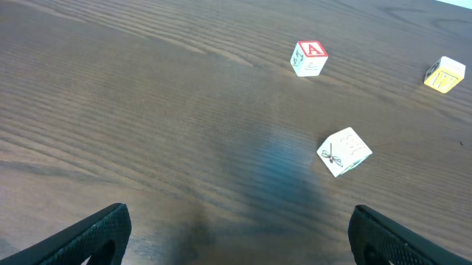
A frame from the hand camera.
Looking through the camera, the pale block at x=308, y=59 is about 276 millimeters away.
For the pale block at x=308, y=59, the width is 43 millimeters.
